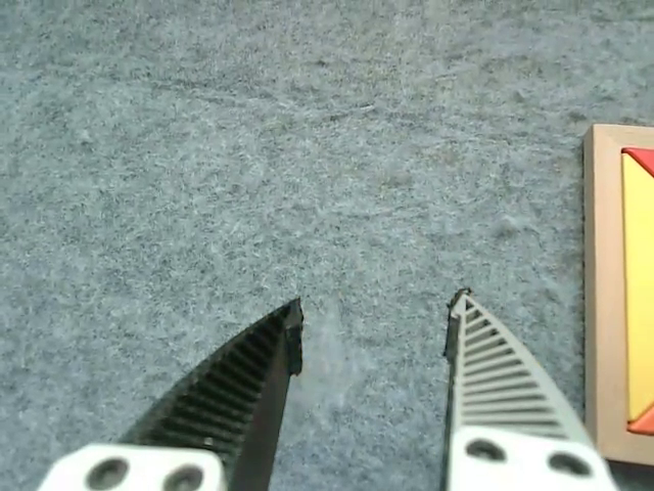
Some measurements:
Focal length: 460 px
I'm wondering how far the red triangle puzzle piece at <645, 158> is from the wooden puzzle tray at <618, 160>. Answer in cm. 0.9
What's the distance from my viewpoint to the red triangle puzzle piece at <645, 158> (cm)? 17.0
